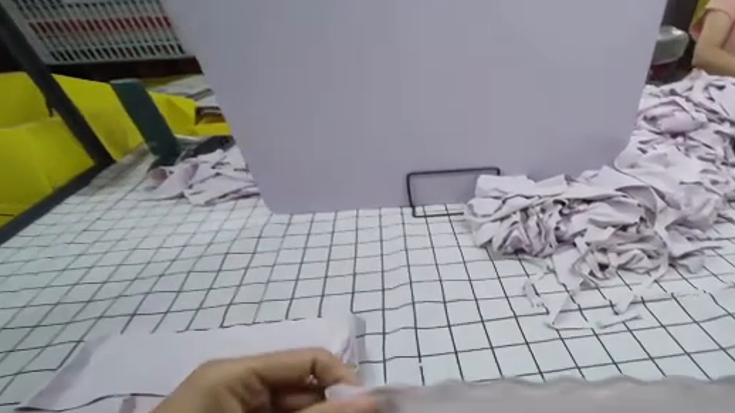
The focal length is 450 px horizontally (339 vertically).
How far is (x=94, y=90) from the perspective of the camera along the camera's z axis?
1191 mm

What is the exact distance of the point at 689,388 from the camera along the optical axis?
0.537 feet

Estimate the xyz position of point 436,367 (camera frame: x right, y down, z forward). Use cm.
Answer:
(6.8, 21.2, 41.4)

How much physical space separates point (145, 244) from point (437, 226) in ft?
1.527

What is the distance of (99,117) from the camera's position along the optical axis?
1.207 meters

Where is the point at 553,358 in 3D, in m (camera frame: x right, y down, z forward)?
(0.186, 0.200, 0.398)

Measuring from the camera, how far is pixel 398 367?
42.4cm

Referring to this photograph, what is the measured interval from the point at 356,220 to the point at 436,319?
1.051 feet

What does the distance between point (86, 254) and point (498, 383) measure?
775mm

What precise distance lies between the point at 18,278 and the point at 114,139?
0.610m

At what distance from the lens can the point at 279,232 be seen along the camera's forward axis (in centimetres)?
75.9

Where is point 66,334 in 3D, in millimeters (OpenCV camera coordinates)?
(-352, 208, 585)

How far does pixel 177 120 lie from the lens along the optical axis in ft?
5.001

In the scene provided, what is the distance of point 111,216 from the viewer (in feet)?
3.027

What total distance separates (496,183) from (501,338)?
0.355 meters

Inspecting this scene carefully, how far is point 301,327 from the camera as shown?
506 mm

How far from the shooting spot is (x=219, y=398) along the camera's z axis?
18.7 cm
